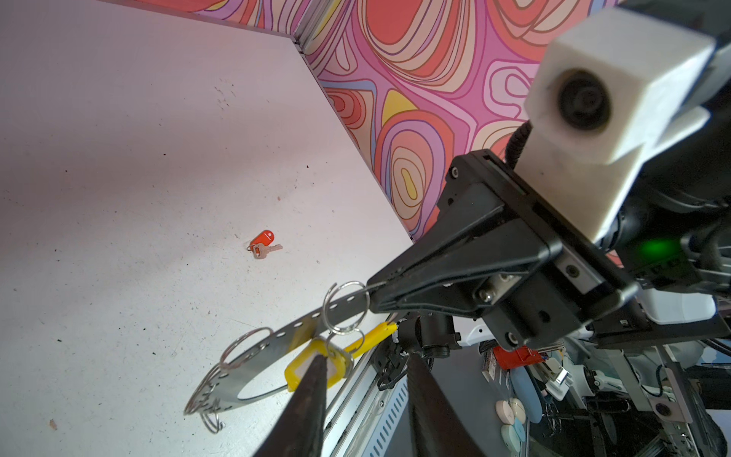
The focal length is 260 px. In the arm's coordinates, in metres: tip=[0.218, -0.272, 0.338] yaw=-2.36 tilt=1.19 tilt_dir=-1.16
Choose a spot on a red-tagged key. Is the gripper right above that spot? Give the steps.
Red-tagged key: at (265, 237)
Where the gripper would land: (177, 396)
Offset right in the image ≈ 0.056 m
Offset up in the image ≈ 0.218 m
Image right, in the arm's axes = (cos(yaw), sin(yaw)) = (cos(-2.36), sin(-2.36)) = (-0.710, -0.704)
Image up, in the arm's axes = (-sin(yaw), cos(yaw)) = (0.704, -0.710)
Move = offset right × image right + offset up × image up = 0.056 × (-0.710, -0.704) + 0.218 × (0.704, -0.710) = (0.114, -0.194) m
Goal = tip + move = (0.218, -0.272) + (0.114, -0.194) = (0.332, -0.466) m
Length of the move = √(0.114² + (-0.194)²) = 0.225 m
Lined up (within 0.02 m)? 0.225 ≥ 0.02, so no
